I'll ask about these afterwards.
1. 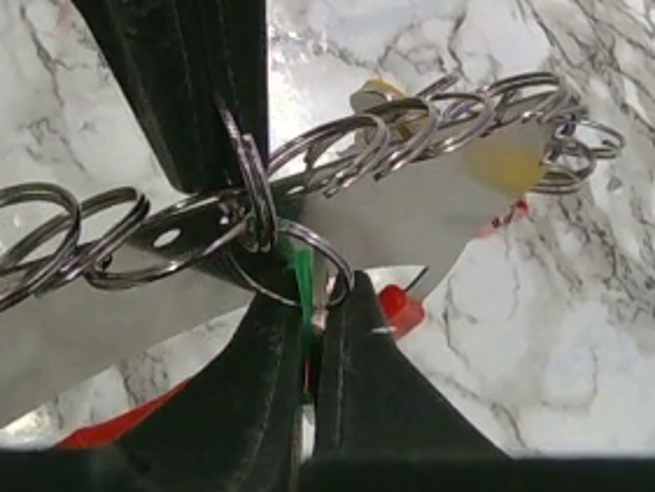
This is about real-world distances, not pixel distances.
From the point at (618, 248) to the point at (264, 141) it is 267mm.
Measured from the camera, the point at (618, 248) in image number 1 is 356mm away.
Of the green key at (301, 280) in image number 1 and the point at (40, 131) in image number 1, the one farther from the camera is the point at (40, 131) in image number 1.
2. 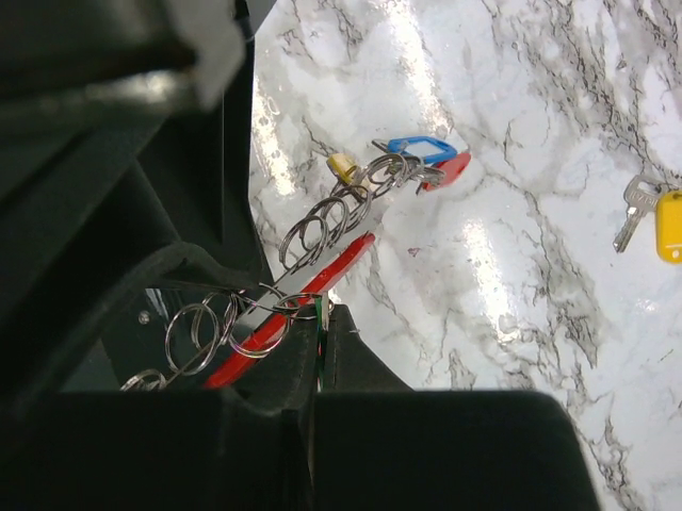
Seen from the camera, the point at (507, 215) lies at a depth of 295mm.
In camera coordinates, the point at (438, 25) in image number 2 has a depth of 285mm.
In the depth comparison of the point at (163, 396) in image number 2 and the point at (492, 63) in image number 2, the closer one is the point at (163, 396) in image number 2.
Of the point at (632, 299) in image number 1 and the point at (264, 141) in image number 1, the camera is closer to the point at (264, 141) in image number 1.
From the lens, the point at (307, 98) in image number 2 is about 303mm away.
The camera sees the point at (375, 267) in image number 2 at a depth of 312mm.
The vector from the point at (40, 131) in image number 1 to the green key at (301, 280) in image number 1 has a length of 247mm.
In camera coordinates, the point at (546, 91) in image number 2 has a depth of 281mm.
